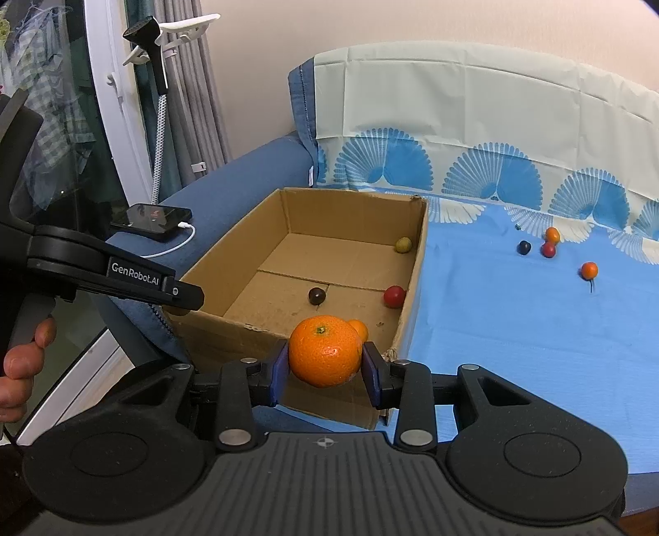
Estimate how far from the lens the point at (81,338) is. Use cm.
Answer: 90 cm
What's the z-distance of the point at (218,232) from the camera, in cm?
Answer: 49 cm
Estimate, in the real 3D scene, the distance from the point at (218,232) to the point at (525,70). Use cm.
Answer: 79 cm
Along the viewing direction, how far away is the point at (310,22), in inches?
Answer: 29 in
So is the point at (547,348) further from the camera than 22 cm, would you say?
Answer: Yes
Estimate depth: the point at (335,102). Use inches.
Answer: 28 in
